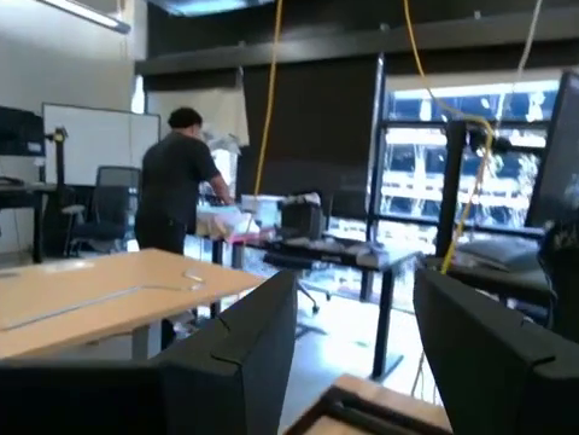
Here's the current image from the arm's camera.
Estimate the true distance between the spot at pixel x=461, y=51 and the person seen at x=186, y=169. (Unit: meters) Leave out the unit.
2.59

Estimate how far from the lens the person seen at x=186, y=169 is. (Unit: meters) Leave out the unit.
2.23

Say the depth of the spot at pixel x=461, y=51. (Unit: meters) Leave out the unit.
3.28

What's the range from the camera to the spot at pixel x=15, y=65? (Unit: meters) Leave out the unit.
3.83

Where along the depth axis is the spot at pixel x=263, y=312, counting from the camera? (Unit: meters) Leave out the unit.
0.08

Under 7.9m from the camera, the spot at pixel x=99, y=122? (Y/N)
Y

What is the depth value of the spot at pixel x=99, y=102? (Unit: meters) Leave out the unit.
4.53

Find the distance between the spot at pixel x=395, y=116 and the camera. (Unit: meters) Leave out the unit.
3.54

